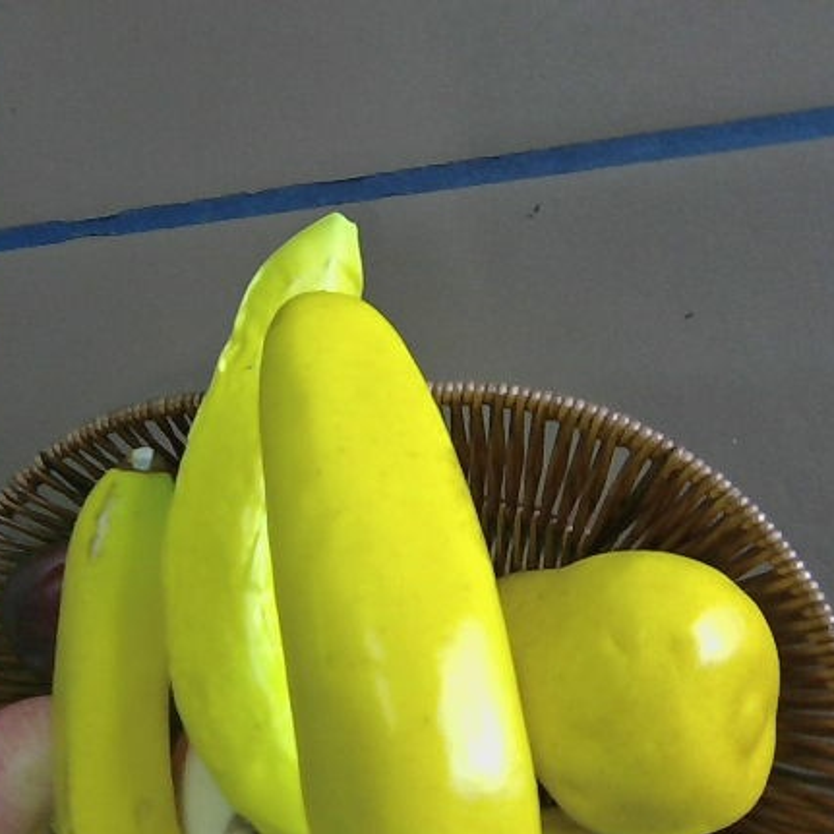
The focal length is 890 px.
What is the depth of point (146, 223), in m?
0.368
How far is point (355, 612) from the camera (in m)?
0.128
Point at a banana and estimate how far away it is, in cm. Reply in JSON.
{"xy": [418, 784], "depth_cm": 11.9}
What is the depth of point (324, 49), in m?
0.350
